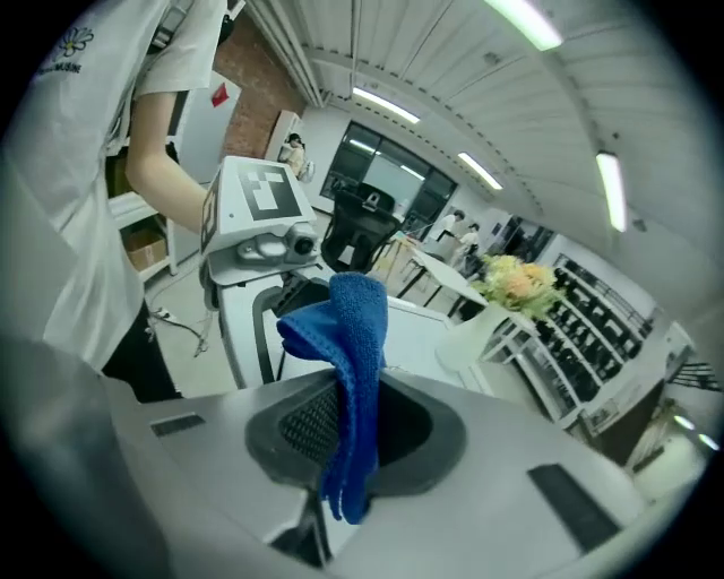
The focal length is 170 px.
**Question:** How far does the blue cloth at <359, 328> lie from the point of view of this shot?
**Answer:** Seen from the camera, the blue cloth at <359, 328> lies at a depth of 9.6 centimeters.

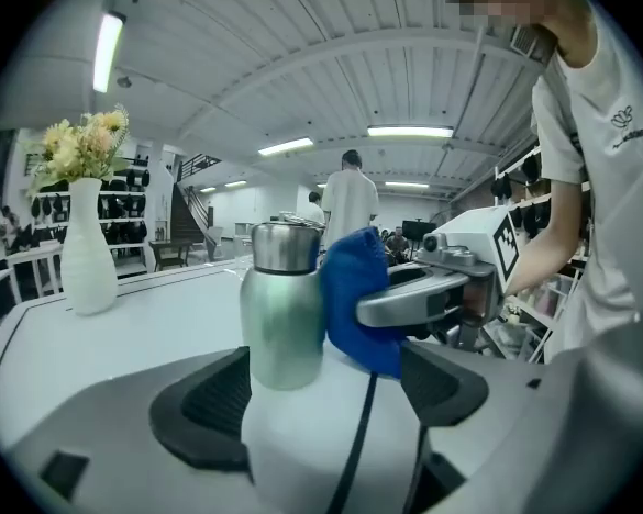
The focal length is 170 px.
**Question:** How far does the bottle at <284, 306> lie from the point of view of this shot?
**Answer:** Seen from the camera, the bottle at <284, 306> lies at a depth of 11.2 centimeters.

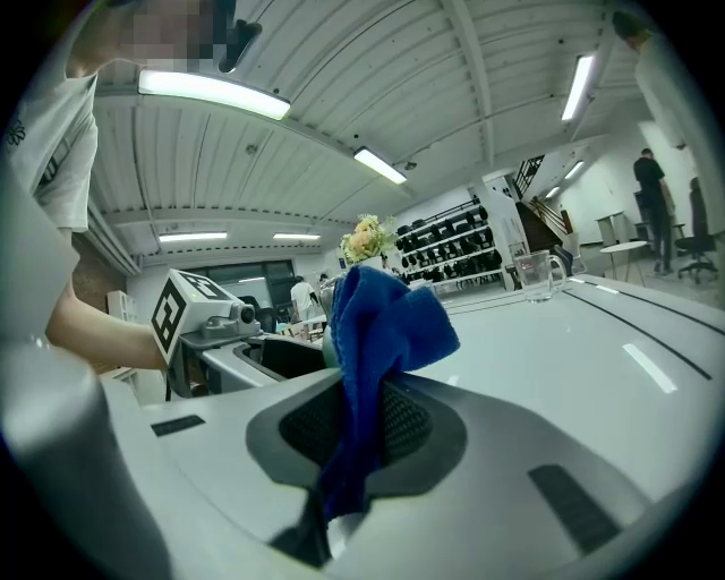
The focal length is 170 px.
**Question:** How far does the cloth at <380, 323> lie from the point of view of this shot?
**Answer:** Seen from the camera, the cloth at <380, 323> lies at a depth of 9.4 centimeters.

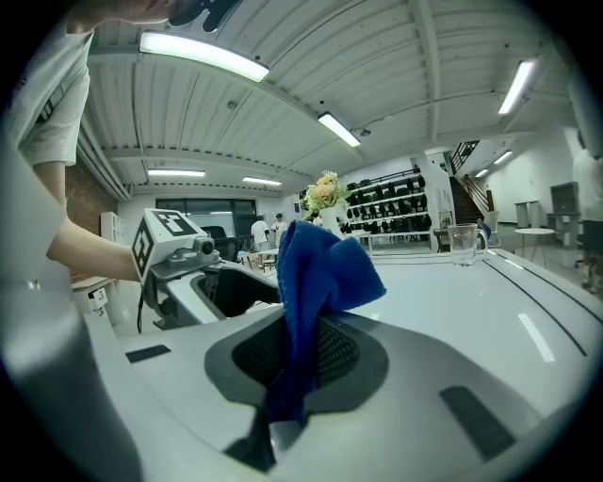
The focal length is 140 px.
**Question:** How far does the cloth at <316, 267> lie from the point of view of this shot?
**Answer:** Seen from the camera, the cloth at <316, 267> lies at a depth of 9.5 centimeters.

